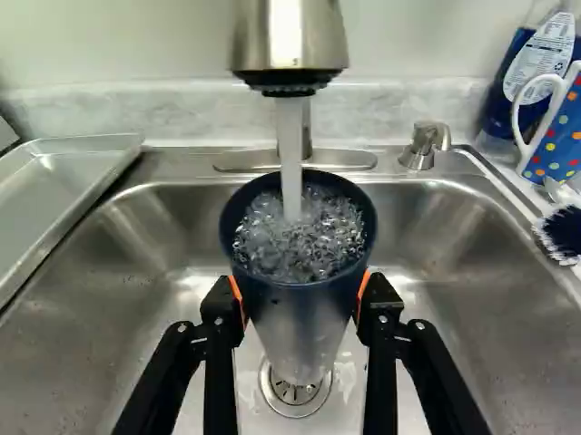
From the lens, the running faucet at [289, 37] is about 3.0 in away.
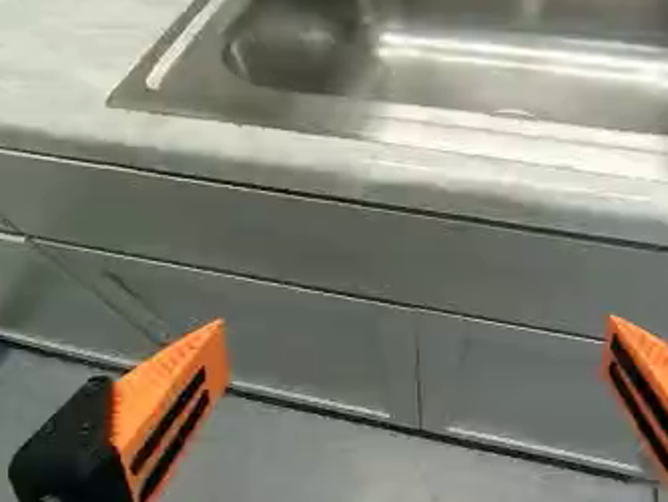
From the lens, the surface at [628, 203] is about 10.8 in away.
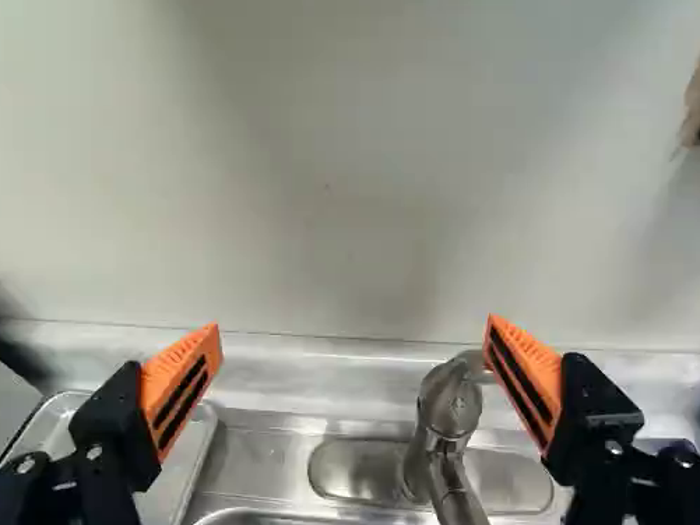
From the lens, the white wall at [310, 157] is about 9.6 in away.
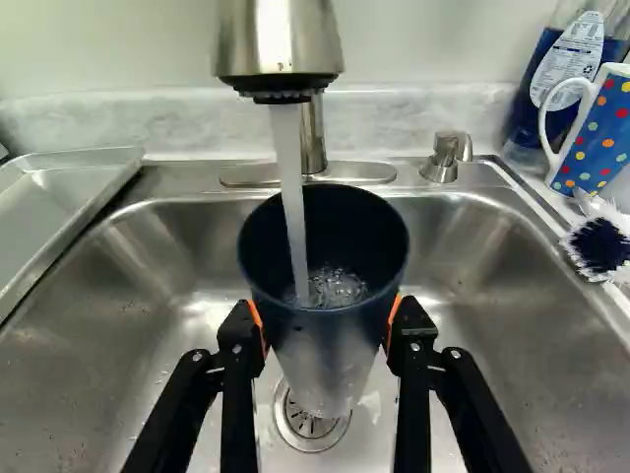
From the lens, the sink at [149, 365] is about 13.5 in away.
